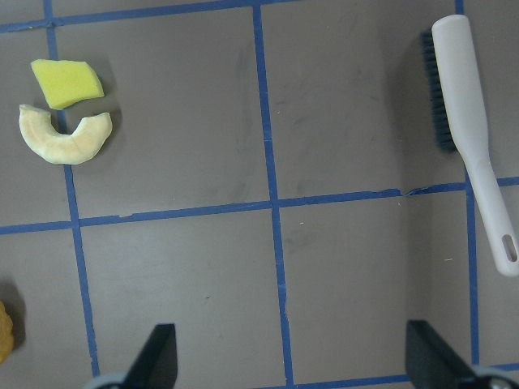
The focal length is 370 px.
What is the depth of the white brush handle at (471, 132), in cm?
38.1
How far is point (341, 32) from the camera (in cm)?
43.7
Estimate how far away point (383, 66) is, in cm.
44.1
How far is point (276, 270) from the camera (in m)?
0.466
